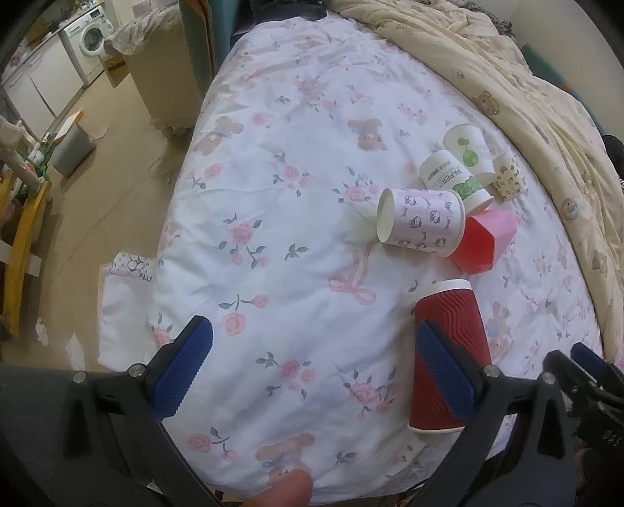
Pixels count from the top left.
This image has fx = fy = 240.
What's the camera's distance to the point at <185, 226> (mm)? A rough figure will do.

Approx. 202 mm

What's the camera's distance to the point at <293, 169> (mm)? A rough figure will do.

Approx. 254 mm

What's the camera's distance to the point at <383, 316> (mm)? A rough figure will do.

Approx. 215 mm

